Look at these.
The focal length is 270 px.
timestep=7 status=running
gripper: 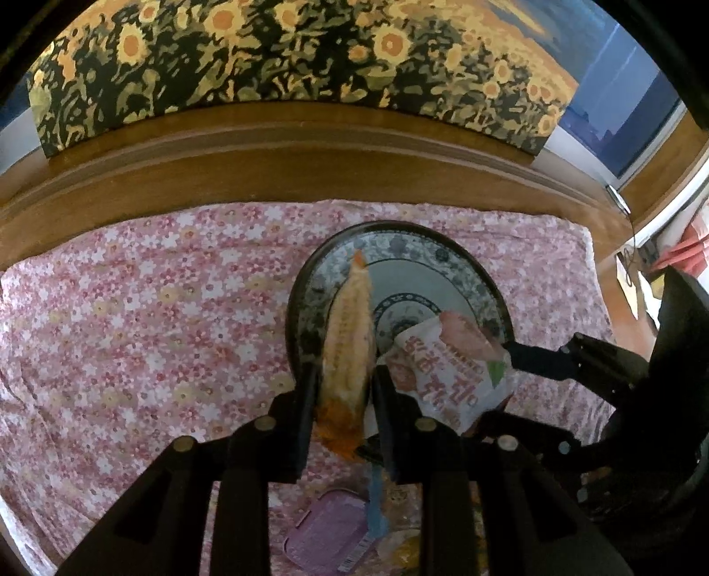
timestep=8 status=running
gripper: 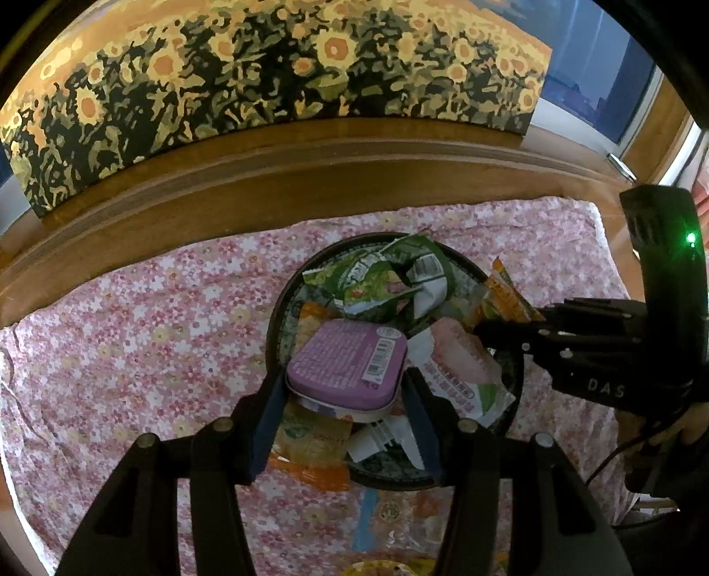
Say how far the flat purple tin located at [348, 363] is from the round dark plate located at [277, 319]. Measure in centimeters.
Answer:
7 cm
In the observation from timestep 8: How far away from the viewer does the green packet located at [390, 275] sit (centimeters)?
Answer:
16 cm
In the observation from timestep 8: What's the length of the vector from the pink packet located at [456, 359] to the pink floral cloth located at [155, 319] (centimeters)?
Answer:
20 cm
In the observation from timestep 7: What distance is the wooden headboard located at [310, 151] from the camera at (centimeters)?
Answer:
15 cm
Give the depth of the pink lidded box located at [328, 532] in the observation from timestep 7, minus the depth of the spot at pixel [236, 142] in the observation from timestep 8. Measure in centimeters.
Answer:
-4 cm
